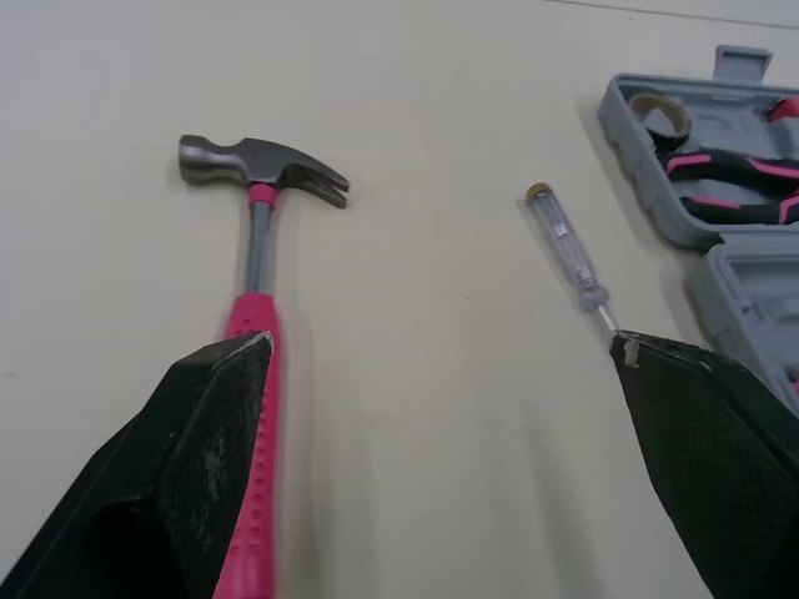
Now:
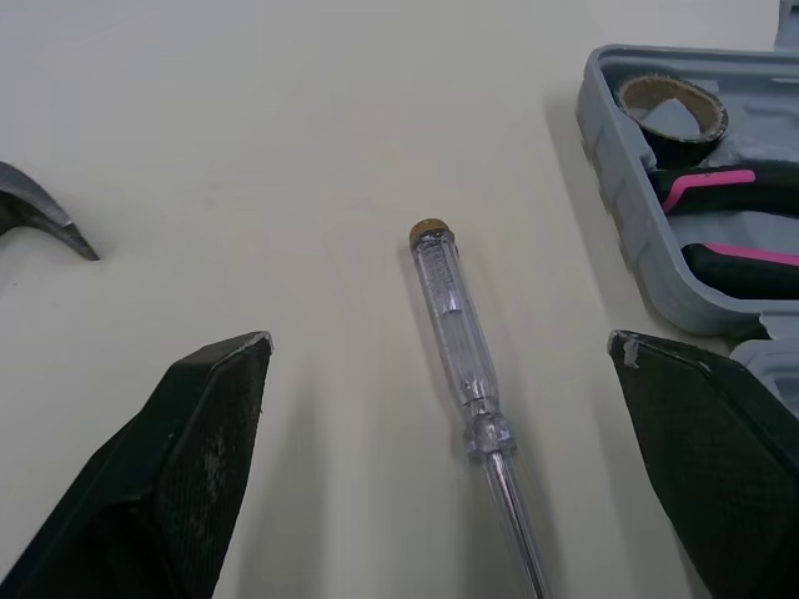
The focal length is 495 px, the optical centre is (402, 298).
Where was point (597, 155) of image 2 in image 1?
[618, 144]
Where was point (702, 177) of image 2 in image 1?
[683, 159]
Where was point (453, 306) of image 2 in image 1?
[564, 232]
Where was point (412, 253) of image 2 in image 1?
[528, 203]
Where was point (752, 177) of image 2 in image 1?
[709, 159]
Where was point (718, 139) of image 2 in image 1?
[687, 135]
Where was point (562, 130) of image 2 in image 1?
[593, 127]
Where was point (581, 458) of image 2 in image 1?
[638, 309]
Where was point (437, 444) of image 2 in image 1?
[567, 305]
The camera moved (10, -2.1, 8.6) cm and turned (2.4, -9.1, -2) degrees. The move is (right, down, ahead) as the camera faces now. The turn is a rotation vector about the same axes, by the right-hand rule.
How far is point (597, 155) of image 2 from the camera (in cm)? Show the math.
Match in image 1: (618, 144)
Lens distortion: small
Without the rotation = (618, 144) rotated by (-2.4, 9.1, 2) degrees = (721, 164)
Parallax in x = 721 − 597 = 124 px
Pixels from centre = 721 − 402 = 319 px
Depth = (focal length × move right − pixels from centre × move ahead) ÷ parallax = (495 × 10 − 319 × 8.6) ÷ 124 = (4950 − 2743.4) ÷ 124 = 2206.6 ÷ 124 = 17.8 cm
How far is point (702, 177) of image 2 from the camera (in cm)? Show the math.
Match in image 1: (683, 159)
Lens distortion: small
Without the rotation = (683, 159) rotated by (-2.4, 9.1, 2) degrees = (799, 179)
Parallax in x = 799 − 702 = 97 px
Pixels from centre = 799 − 402 = 397 px
Depth = (focal length × move right − pixels from centre × move ahead) ÷ parallax = (495 × 10 − 397 × 8.6) ÷ 97 = (4950 − 3414.2) ÷ 97 = 1535.8 ÷ 97 = 15.8 cm
